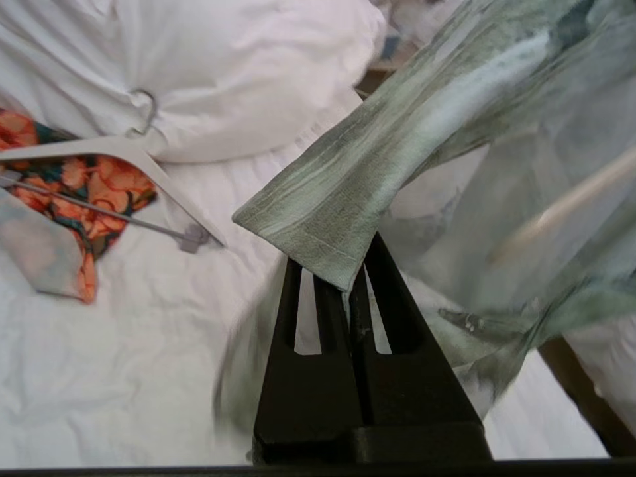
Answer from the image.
closest to lens, the surface at (83, 432) or the surface at (155, 269): The surface at (83, 432)
the surface at (41, 370) distance from viewpoint: 53.9 centimeters
sensor-to-surface at (30, 383) distance: 52.5 centimeters
3D dist the surface at (5, 391) to the surface at (30, 383): 2.7 centimeters
depth to the surface at (79, 281): 61.7 centimeters
distance from camera to the surface at (5, 391): 51.2 centimeters
est. distance the surface at (155, 269) to the surface at (236, 117): 32.5 centimeters
